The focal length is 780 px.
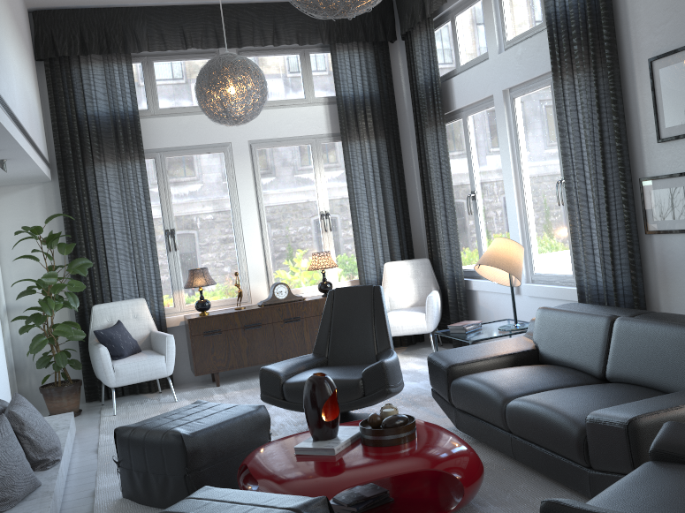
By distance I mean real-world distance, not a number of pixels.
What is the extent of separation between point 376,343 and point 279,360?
1966mm

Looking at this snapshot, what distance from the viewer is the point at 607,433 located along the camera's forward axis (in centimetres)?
285

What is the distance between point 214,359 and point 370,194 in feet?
6.89

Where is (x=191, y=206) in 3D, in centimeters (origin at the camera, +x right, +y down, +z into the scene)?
(-134, -45, 703)

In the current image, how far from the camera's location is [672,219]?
4.24 meters

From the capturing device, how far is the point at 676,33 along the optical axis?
403 centimetres

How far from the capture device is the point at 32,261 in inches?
262

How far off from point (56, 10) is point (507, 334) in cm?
453

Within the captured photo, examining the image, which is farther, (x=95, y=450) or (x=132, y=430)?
(x=95, y=450)

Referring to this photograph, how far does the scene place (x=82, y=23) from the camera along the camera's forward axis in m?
6.58

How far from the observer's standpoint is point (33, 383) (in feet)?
21.8

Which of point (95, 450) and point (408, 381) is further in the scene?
point (408, 381)

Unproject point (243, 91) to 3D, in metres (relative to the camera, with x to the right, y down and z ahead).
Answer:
(-0.68, -1.14, 5.40)

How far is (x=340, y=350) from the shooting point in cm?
505

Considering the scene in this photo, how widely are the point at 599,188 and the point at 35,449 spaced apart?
350 centimetres

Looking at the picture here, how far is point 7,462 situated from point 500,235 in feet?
13.3

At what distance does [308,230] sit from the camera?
733 cm

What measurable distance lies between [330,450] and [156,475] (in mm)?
1003

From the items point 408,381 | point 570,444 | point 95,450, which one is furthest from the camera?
point 408,381

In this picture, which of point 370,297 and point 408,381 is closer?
point 370,297

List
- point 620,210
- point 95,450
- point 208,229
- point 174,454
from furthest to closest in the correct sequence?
point 208,229 → point 95,450 → point 620,210 → point 174,454

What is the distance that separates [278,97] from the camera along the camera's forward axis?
285 inches

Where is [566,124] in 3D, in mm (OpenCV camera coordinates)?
(1418, -835, 4908)
